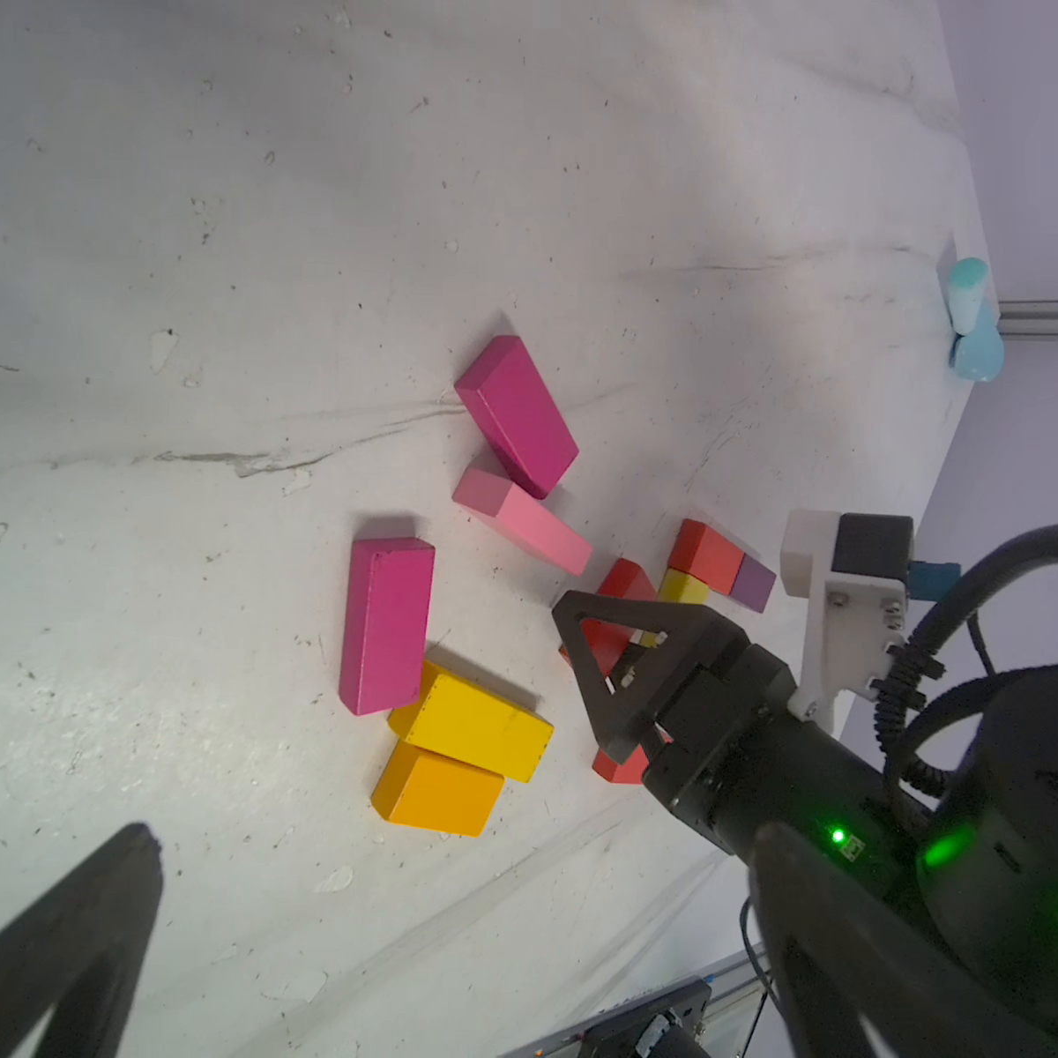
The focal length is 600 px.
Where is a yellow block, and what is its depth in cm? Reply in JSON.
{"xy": [461, 721], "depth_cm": 25.5}
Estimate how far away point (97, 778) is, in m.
0.18
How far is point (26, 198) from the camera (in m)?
0.14
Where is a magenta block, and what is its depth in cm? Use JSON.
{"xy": [502, 387], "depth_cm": 22.8}
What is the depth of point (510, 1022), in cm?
36.7
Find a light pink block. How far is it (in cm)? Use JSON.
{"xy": [485, 494], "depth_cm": 23.1}
